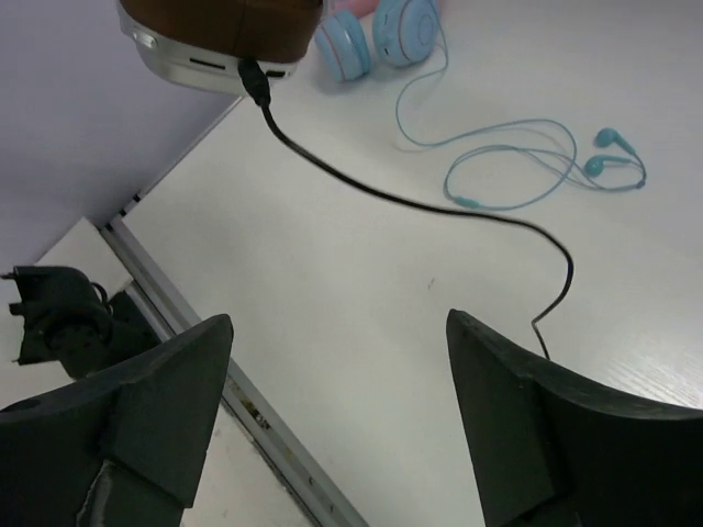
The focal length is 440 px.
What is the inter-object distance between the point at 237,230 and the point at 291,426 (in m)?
0.25

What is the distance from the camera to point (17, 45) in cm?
50.0

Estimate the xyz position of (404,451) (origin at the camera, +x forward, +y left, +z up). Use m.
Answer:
(0.349, -0.041, -0.150)

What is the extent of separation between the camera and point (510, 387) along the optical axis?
0.298ft

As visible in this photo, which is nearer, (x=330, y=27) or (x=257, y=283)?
(x=257, y=283)

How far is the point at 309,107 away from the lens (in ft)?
1.93

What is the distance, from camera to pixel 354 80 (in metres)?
0.58

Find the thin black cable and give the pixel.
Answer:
[417, 205]

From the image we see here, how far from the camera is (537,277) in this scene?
0.38 metres

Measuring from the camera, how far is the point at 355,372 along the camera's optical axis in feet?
1.29

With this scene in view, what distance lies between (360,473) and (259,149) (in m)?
0.42

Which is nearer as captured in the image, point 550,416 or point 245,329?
point 550,416

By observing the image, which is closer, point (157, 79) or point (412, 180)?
point (412, 180)

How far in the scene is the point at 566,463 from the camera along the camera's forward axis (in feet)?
0.22

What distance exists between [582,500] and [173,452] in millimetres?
86

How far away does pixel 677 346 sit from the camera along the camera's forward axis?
1.040ft

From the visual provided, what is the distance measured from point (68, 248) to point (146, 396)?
656 millimetres

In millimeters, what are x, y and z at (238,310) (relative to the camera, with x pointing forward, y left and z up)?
(472, 125, -47)
